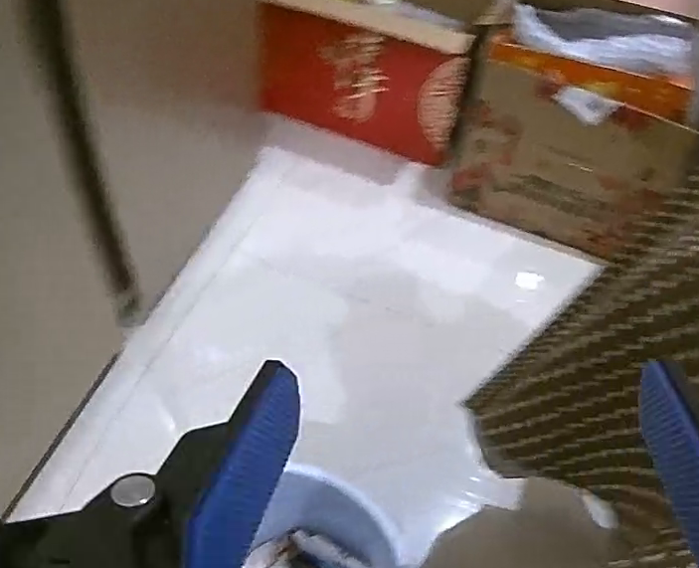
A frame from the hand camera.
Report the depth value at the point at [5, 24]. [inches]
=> About 19.8in from the camera.
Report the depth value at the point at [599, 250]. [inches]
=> About 45.3in from the camera.
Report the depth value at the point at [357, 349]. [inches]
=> About 40.4in from the camera.
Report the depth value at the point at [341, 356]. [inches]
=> About 40.0in from the camera.
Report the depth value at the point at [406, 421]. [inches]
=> About 37.4in from the camera.
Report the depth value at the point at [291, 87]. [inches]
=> About 50.4in from the camera.
